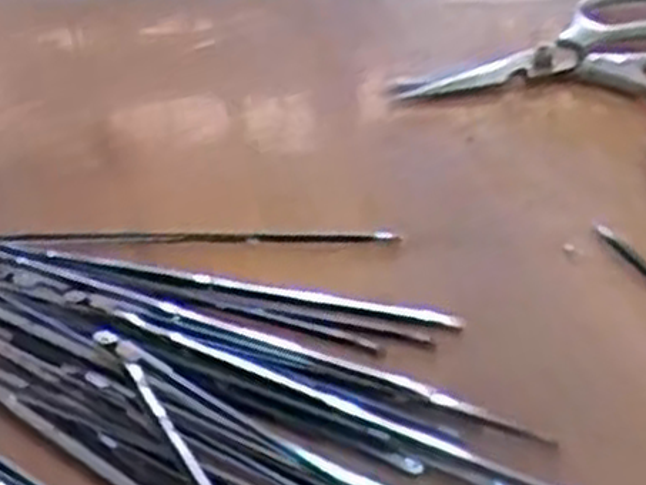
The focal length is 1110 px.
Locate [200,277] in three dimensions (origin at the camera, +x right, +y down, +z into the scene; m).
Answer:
(-0.045, 0.013, 0.407)

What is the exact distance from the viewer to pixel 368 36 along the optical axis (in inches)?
20.93

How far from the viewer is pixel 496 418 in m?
0.377

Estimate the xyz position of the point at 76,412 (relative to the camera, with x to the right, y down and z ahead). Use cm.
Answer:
(-7.9, 5.4, 35.5)

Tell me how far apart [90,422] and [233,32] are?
8.74 inches

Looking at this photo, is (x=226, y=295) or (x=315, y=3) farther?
(x=315, y=3)

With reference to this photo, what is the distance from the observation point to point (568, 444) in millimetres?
371

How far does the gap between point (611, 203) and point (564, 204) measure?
0.019m

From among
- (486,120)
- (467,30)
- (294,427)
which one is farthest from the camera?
(467,30)

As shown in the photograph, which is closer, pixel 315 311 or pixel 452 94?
pixel 315 311

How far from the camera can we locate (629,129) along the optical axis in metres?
0.503

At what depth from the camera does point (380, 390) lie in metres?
0.378

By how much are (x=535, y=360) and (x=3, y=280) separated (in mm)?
189

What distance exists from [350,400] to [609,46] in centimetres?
26.3

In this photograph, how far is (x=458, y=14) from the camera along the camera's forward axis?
56.9 cm

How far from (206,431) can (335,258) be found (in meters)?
0.099

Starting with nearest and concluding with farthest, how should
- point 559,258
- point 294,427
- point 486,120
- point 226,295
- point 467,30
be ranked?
1. point 294,427
2. point 226,295
3. point 559,258
4. point 486,120
5. point 467,30

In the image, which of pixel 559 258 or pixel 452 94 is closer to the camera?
pixel 559 258

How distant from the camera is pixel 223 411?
1.171 ft

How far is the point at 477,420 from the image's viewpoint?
376 mm

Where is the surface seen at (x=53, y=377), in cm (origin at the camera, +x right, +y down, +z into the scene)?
(-8.8, 4.4, 36.1)

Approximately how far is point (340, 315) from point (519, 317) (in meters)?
0.068

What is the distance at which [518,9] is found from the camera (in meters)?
0.581
